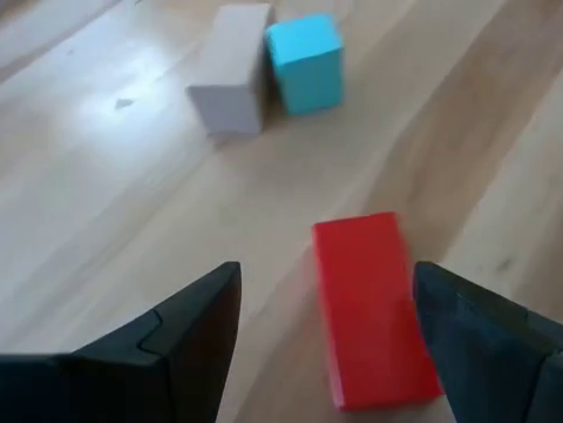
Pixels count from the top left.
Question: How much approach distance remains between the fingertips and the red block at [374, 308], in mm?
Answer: 6 mm in the pointing direction.

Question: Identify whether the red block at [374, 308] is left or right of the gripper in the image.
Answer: Should be right.

